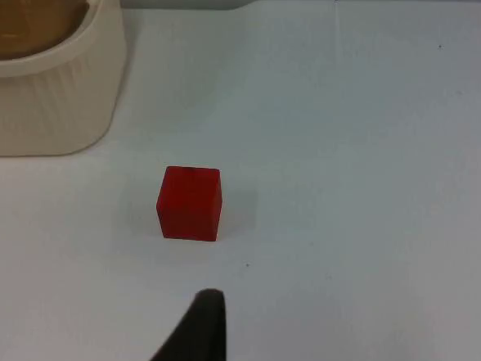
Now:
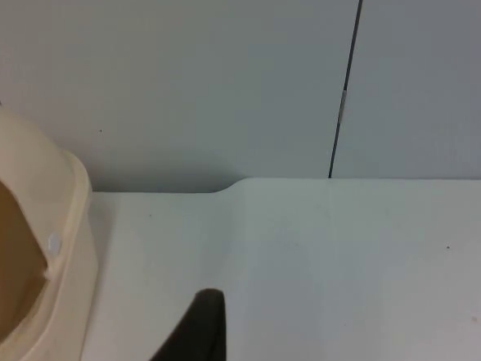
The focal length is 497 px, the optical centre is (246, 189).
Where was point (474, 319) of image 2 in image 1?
[459, 94]
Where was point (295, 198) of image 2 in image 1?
[305, 15]
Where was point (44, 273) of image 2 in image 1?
[86, 0]
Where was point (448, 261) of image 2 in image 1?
[441, 57]
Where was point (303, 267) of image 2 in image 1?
[309, 60]
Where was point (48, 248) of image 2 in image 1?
out of view
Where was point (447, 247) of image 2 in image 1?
[441, 48]
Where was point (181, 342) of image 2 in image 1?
on the gripper
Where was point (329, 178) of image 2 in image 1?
[335, 0]
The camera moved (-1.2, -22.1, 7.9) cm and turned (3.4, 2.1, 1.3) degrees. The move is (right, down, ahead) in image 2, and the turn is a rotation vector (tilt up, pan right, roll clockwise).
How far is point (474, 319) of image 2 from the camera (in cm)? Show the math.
In image 1: (459, 94)
Lens distortion: small
Corrected for the turn = (459, 94) rotated by (-3.4, -2.1, -1.3) degrees = (434, 121)
Parallax in y = 121 − 319 = -198 px
Pixels from centre = 121 − 189 = -68 px
Depth = (focal length × move down − pixels from centre × move ahead) / parallax = (497 × (-22.1) − (-68) × 7.9) / (-198) = (-10983.7 − (-537.2)) / (-198) = -10446.5 / (-198) = 52.8 cm
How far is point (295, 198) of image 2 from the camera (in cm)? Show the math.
In image 1: (305, 15)
Lens distortion: small
Corrected for the turn = (305, 15) rotated by (-3.4, -2.1, -1.3) degrees = (282, 47)
Parallax in y = 47 − 198 = -151 px
Pixels from centre = 47 − 189 = -142 px
Depth = (focal length × move down − pixels from centre × move ahead) / parallax = (497 × (-22.1) − (-142) × 7.9) / (-151) = (-10983.7 − (-1121.8)) / (-151) = -9861.9 / (-151) = 65.3 cm
